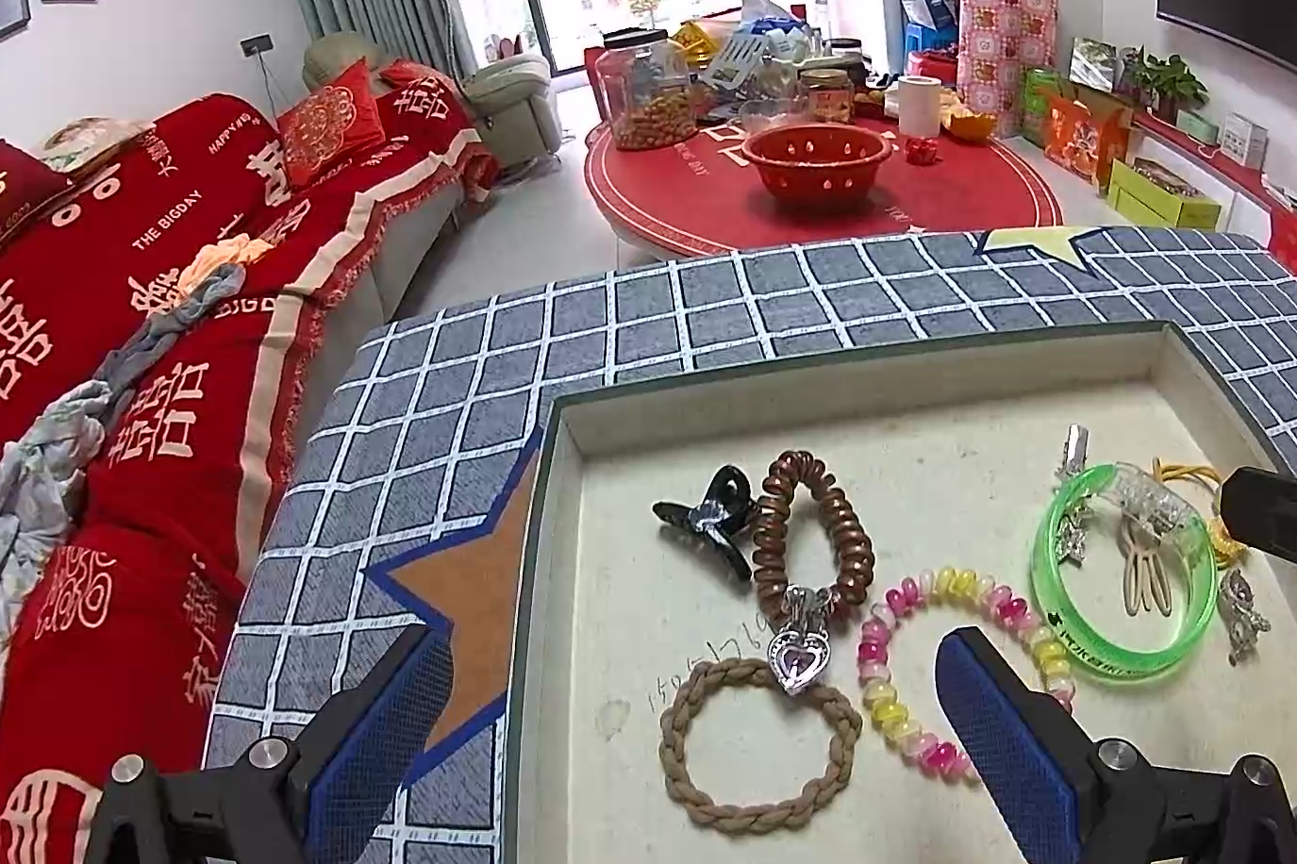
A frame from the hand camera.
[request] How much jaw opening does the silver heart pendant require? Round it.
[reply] Looks like 2 cm.
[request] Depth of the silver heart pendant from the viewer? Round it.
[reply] I'd estimate 16 cm.
